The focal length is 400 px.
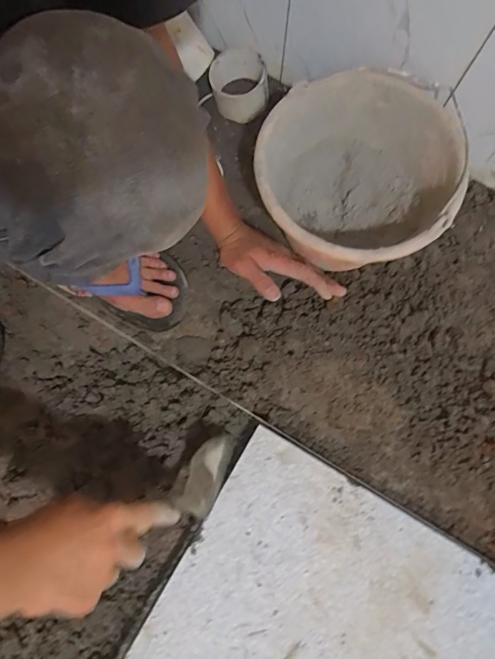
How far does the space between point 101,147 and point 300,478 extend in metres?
0.44

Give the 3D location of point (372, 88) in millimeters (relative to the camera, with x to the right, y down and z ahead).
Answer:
(163, -314, 527)

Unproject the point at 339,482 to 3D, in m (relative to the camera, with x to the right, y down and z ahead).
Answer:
(0.116, 0.194, 0.511)

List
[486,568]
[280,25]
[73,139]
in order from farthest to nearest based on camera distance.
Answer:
[280,25] → [486,568] → [73,139]

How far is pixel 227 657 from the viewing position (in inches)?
18.28

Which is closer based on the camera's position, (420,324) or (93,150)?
(93,150)

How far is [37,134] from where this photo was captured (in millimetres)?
179

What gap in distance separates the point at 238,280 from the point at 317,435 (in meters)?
0.25

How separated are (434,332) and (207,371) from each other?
330 mm

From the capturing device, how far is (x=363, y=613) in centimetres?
47.6

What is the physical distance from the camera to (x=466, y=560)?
1.609 feet

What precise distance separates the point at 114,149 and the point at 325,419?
18.11 inches

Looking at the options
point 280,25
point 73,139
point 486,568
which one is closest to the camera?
point 73,139

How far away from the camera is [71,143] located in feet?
0.59

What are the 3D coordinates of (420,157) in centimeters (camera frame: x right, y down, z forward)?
(22.9, -22.8, 53.5)

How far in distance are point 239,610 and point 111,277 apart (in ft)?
1.45

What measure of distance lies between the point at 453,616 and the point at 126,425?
462mm

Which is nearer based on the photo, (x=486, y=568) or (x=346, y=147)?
(x=486, y=568)

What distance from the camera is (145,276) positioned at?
0.58 meters

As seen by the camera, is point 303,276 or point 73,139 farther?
point 303,276

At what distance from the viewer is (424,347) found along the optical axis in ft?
1.88

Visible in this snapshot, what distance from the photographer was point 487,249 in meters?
0.62

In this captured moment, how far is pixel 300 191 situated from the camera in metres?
0.57
